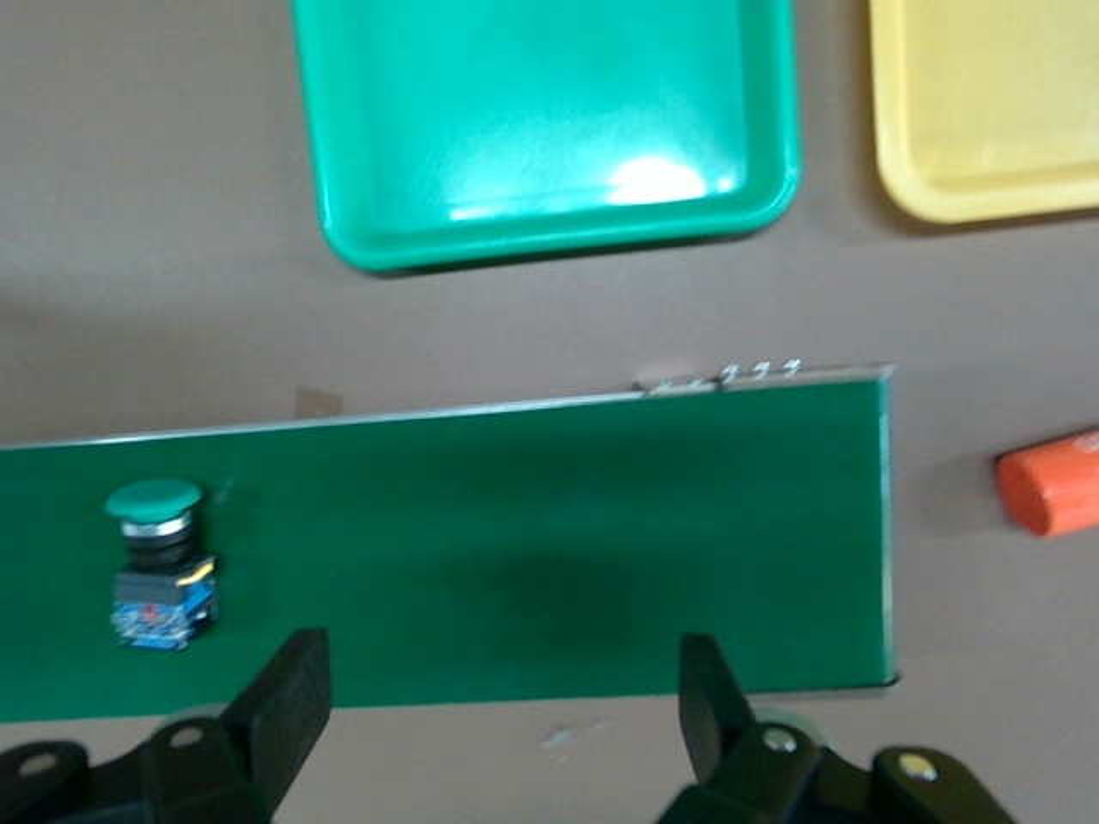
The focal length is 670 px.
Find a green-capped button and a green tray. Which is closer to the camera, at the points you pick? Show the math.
Green-capped button: pixel (146, 502), depth ≈ 32.4 cm
Green tray: pixel (483, 129), depth ≈ 36.5 cm
Comparison: 32.4 < 36.5
Answer: green-capped button
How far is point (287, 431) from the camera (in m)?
0.32
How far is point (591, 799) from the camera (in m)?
0.42
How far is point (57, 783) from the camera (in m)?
0.10
